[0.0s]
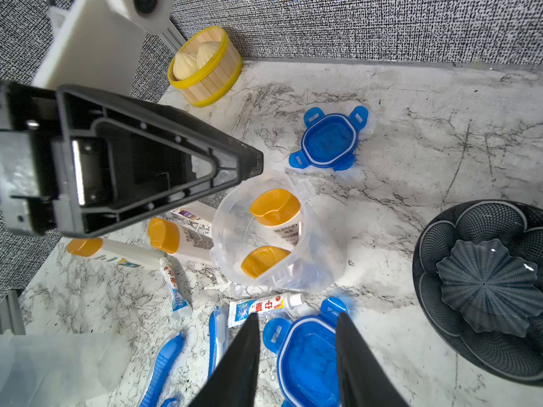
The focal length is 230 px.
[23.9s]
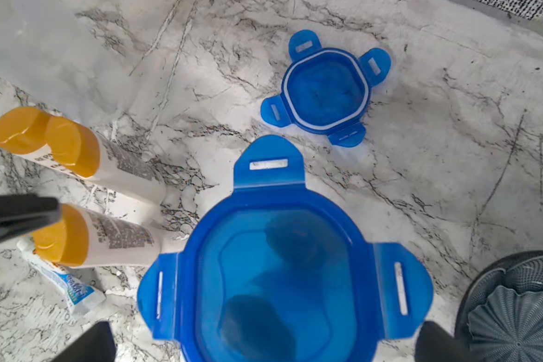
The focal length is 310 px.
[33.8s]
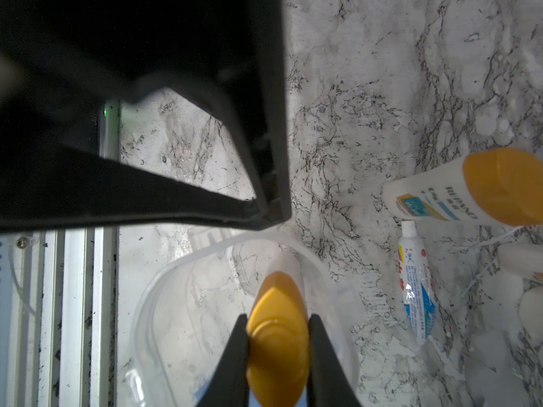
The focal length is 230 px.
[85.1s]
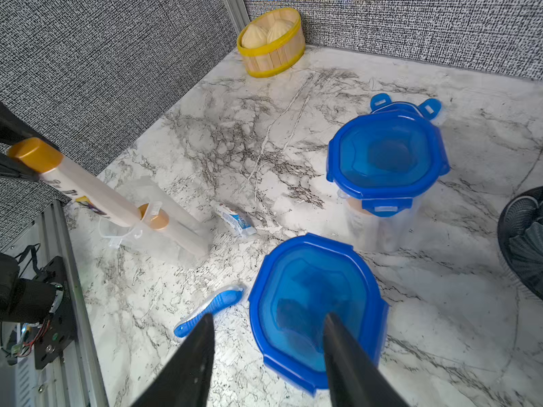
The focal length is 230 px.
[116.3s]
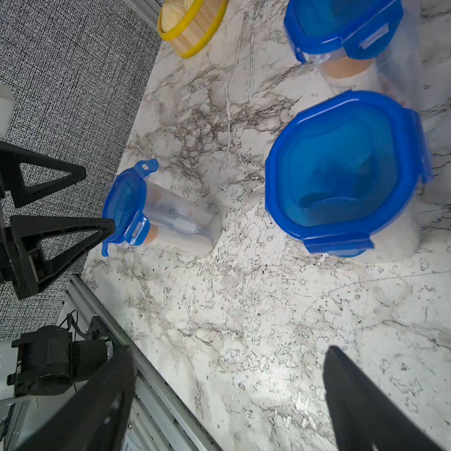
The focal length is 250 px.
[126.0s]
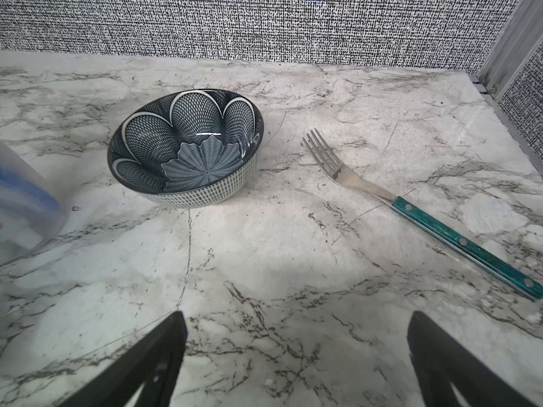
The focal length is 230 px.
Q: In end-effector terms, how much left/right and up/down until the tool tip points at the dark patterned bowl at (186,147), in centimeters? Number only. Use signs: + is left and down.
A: [11.0, -3.0]
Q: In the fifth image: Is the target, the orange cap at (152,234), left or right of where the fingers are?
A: left
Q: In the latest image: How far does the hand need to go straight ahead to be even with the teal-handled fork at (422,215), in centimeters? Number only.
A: 10.7
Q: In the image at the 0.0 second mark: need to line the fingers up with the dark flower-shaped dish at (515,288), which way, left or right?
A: right
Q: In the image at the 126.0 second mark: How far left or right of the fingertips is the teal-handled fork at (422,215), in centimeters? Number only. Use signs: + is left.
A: -10.5
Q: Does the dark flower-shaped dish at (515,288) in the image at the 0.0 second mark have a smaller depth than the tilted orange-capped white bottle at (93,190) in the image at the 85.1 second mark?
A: yes
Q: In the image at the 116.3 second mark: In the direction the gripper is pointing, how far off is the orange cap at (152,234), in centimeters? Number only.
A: 20.0
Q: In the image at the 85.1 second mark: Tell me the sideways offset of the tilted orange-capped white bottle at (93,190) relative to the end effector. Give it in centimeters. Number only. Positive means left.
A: 17.2
